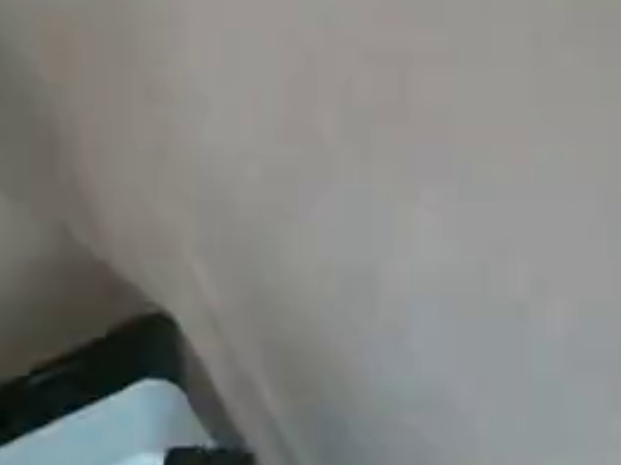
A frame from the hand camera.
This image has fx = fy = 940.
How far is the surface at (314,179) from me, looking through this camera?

around 24.5 cm

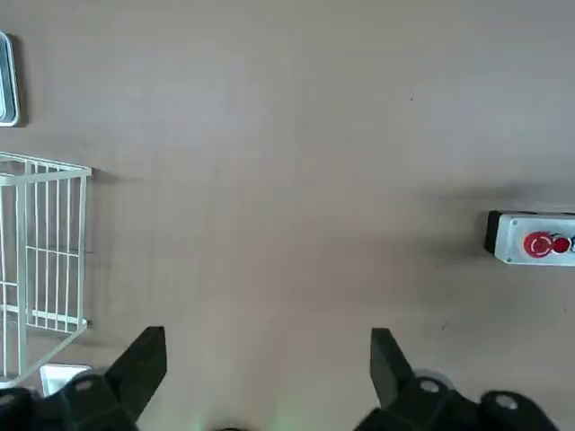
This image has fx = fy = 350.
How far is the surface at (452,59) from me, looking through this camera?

around 53.0 cm

